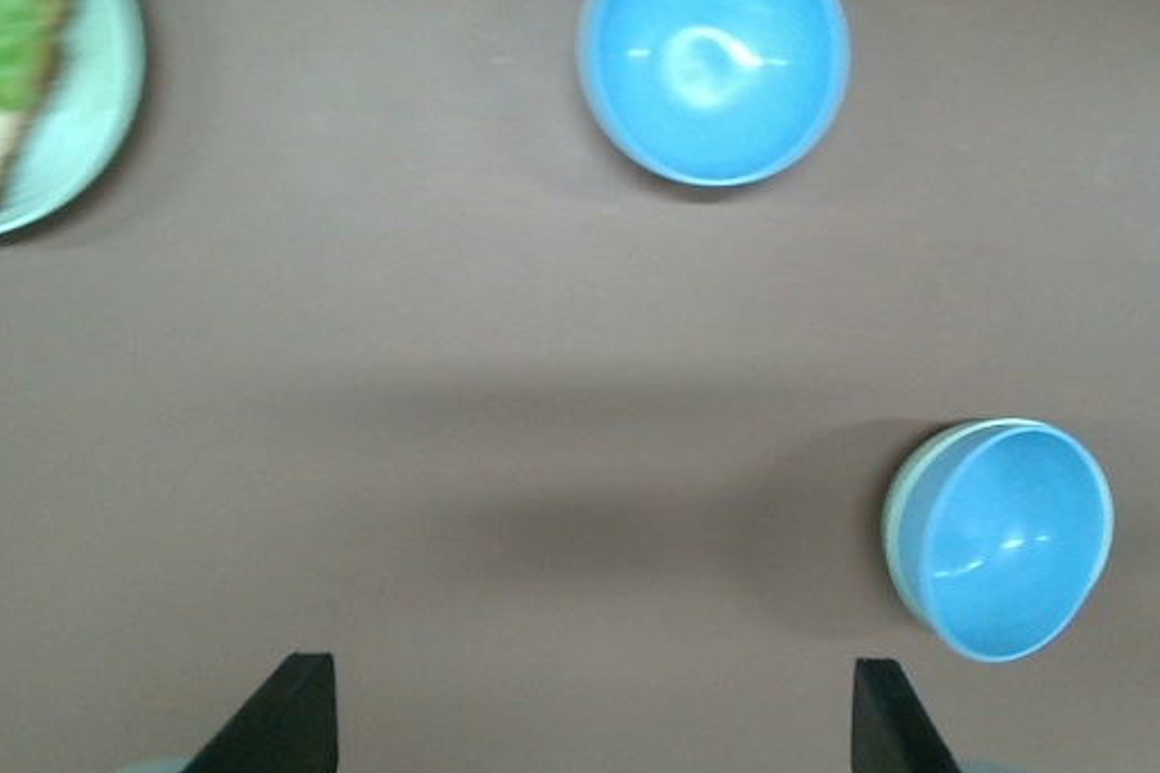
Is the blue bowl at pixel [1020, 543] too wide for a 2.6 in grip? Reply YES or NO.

YES

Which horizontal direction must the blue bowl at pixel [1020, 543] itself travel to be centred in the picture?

left

